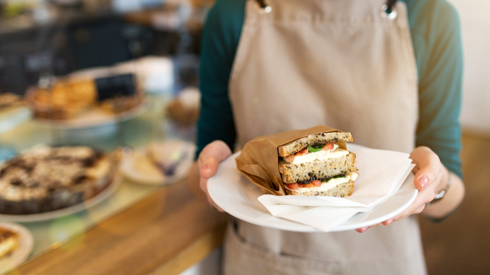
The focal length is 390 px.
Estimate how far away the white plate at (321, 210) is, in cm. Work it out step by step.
Opposite edges: (208, 193), (412, 184)
Physical size ≈ 38.2 cm
Size in the image = √((412 - 208)² + (193 - 184)²) = 204 px
Depth = focal length · physical size / size in the image = 390 · 38.2 / 204 = 73.0 cm
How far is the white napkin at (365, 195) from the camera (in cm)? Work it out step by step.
Opposite edges: (285, 219), (404, 153)
Physical size ≈ 25.8 cm
Size in the image = √((404 - 285)² + (219 - 153)²) = 136 px
Depth = focal length · physical size / size in the image = 390 · 25.8 / 136 = 74.0 cm
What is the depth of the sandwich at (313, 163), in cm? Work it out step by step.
Opposite edges: (278, 163), (355, 163)
Physical size ≈ 16.7 cm
Size in the image = 355 - 278 = 77 px
Depth = focal length · physical size / size in the image = 390 · 16.7 / 77 = 84.6 cm
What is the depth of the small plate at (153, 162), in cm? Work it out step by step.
Opposite edges: (120, 167), (193, 158)
Physical size ≈ 28.3 cm
Size in the image = √((193 - 120)² + (167 - 158)²) = 74 px
Depth = focal length · physical size / size in the image = 390 · 28.3 / 74 = 149.1 cm
